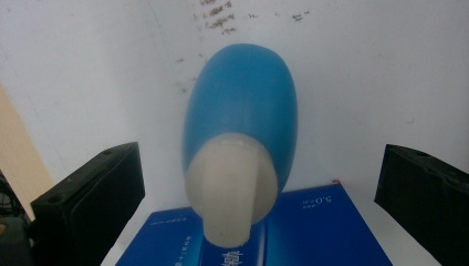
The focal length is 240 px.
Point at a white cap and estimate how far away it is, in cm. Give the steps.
Position in the image: (231, 187)
Edge pixels: (211, 138), (250, 225)
Apparent size = √((250 − 211)² + (225 − 138)²) = 95 px
Real size ≈ 3.3 cm
Distance = focal length × real size ÷ apparent size = 240 × 3.3 ÷ 95 = 8.3 cm
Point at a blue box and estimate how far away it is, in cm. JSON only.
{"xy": [313, 232], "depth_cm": 22.2}
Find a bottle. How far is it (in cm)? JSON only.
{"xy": [240, 124], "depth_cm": 9.3}
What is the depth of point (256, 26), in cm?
23.7
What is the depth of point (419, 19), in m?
0.223
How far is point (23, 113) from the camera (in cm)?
28.9
